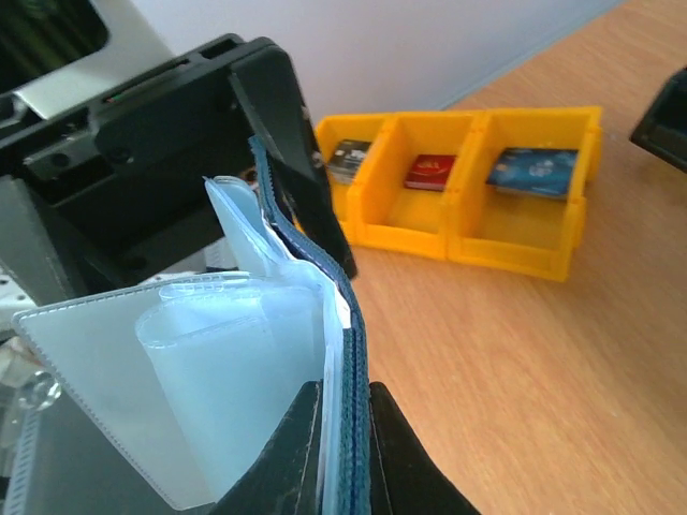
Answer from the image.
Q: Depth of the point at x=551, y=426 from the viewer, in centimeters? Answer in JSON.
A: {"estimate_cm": 36.4}
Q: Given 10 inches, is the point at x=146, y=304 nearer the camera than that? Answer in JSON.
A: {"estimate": true}
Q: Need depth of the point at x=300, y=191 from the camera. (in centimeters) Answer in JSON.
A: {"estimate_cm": 13.2}
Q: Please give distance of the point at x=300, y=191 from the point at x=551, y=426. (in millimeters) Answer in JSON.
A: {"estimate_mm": 348}
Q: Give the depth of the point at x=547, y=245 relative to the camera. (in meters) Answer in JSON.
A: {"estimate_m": 0.449}
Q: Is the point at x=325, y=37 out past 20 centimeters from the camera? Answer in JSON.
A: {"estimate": true}
